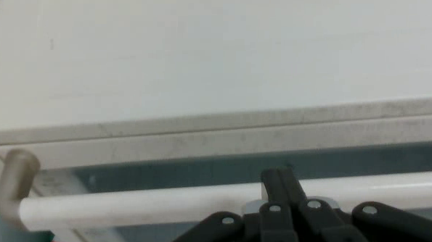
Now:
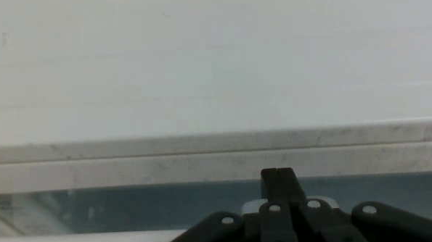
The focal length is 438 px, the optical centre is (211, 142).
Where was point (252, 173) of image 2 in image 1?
[252, 148]
